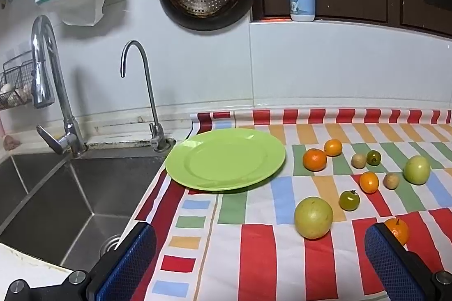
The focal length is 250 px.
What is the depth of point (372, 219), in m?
0.32
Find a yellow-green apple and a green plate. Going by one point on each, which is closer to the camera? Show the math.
Yellow-green apple: at (313, 217), depth ≈ 28.1 cm
Green plate: at (225, 159), depth ≈ 47.3 cm
Depths: 28.1 < 47.3
Answer: yellow-green apple
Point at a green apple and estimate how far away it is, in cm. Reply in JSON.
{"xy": [416, 169], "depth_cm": 36.4}
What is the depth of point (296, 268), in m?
0.26
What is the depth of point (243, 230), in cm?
31.7
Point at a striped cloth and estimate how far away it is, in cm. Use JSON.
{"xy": [255, 267], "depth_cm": 26.5}
